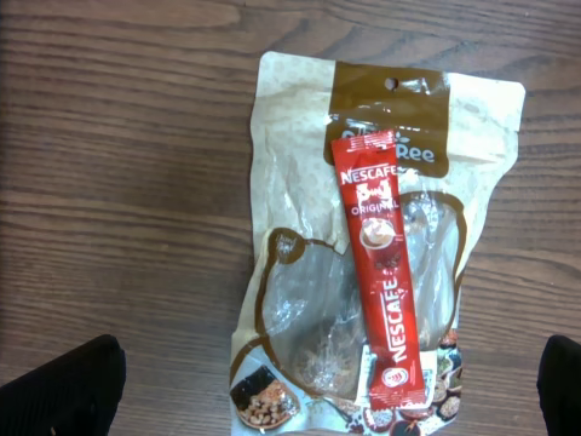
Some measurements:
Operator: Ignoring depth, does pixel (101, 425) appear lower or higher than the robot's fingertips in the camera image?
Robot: lower
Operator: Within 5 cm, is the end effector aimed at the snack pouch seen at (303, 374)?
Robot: no
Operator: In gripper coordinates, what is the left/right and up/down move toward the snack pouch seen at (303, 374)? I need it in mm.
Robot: left by 12 mm, down by 111 mm
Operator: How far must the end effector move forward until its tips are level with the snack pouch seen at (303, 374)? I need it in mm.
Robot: 95 mm
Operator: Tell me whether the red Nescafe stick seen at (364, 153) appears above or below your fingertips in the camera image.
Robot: above
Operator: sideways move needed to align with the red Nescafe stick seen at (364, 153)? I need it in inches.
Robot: right by 0.8 in
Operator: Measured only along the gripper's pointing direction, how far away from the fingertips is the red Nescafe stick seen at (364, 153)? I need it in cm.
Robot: 12.9 cm
